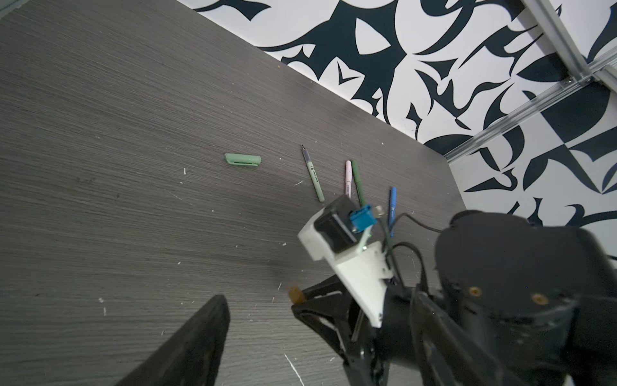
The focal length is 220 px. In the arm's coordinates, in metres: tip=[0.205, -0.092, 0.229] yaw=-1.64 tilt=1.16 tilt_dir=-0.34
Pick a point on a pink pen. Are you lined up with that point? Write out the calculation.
Pink pen: at (348, 164)
Spot straight below the gripper: (215, 334)
Error right in the image: about 0.214 m
Error up in the image: about 0.314 m
Image right, in the arm's axes = (cos(yaw), sin(yaw)) = (cos(-1.64), sin(-1.64)) = (-0.069, -0.998)
Image up, in the arm's axes = (-sin(yaw), cos(yaw)) = (0.998, -0.069)
Move = error right * image right + error up * image up = 0.214 * (-0.069, -0.998) + 0.314 * (0.998, -0.069) = (0.299, -0.235) m
New position = tip + move = (0.205, -0.092) + (0.299, -0.235) = (0.504, -0.327) m
Length of the move = sqrt(0.299^2 + (-0.235)^2) = 0.380 m
Lined up (within 0.02 m)? 0.380 >= 0.02, so no
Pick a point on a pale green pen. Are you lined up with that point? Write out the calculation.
Pale green pen: at (307, 157)
Spot straight below the gripper: (215, 334)
Error right in the image: about 0.107 m
Error up in the image: about 0.287 m
Image right, in the arm's axes = (cos(yaw), sin(yaw)) = (cos(-1.64), sin(-1.64)) = (-0.069, -0.998)
Image up, in the arm's axes = (-sin(yaw), cos(yaw)) = (0.998, -0.069)
Move = error right * image right + error up * image up = 0.107 * (-0.069, -0.998) + 0.287 * (0.998, -0.069) = (0.279, -0.127) m
New position = tip + move = (0.205, -0.092) + (0.279, -0.127) = (0.484, -0.219) m
Length of the move = sqrt(0.279^2 + (-0.127)^2) = 0.307 m
Lined up (within 0.02 m)? 0.307 >= 0.02, so no
